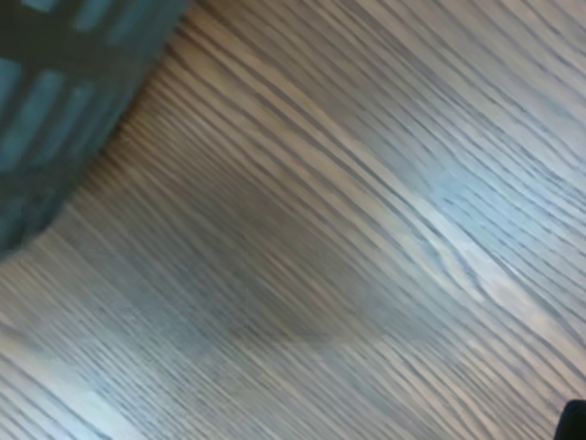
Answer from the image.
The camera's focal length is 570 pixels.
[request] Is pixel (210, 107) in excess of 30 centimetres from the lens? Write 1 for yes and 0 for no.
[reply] 0
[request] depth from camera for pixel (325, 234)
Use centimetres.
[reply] 24.0 centimetres
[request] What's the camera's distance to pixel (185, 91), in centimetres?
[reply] 23.4 centimetres
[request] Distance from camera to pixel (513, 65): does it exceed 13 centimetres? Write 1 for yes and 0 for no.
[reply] 1
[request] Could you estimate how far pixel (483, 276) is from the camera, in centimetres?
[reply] 24.1 centimetres
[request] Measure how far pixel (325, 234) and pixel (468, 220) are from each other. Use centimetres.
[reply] 5.8 centimetres
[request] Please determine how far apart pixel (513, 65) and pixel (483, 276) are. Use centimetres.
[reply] 8.5 centimetres
